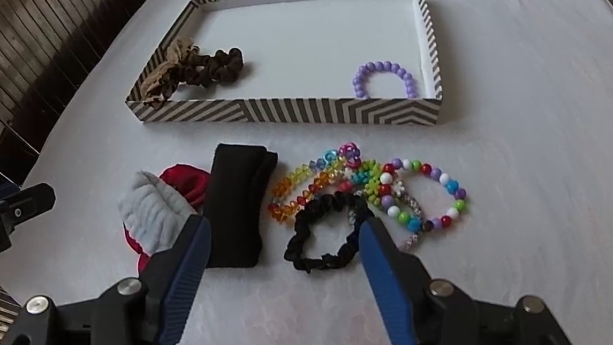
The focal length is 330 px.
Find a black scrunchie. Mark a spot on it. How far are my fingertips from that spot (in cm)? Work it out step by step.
Where the fingertips would meet: at (284, 229), depth ≈ 12.9 cm
Black scrunchie: at (324, 203), depth ≈ 24.3 cm
Ahead = object depth - fingertip depth = 24.3 - 12.9 = 11.4 cm
Right of the fingertips ≈ 3.1 cm
Down from the fingertips ≈ 1.2 cm
Straight-line distance = √(ahead² + right² + down²) = √(11.4² + 3.1² + 1.2²) = 11.9 cm
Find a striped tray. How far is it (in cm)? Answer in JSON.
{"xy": [381, 112], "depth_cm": 27.5}
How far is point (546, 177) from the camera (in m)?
0.219
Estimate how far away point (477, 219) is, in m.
0.220
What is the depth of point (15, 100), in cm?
43.5
